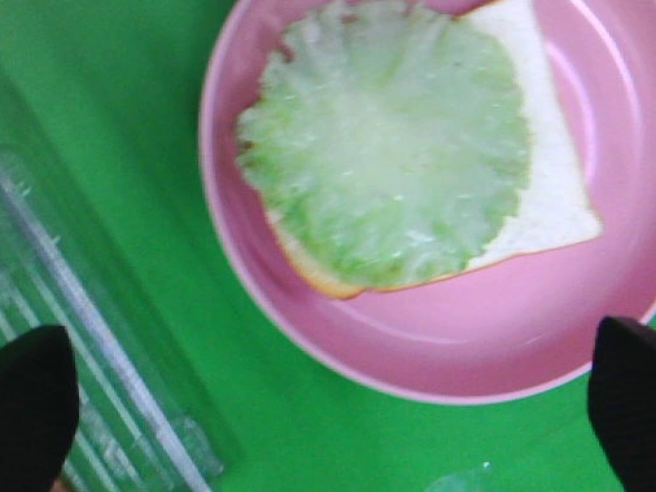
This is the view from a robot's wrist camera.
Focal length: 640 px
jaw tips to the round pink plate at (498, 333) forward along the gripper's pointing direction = 14cm
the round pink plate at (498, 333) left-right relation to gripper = Right
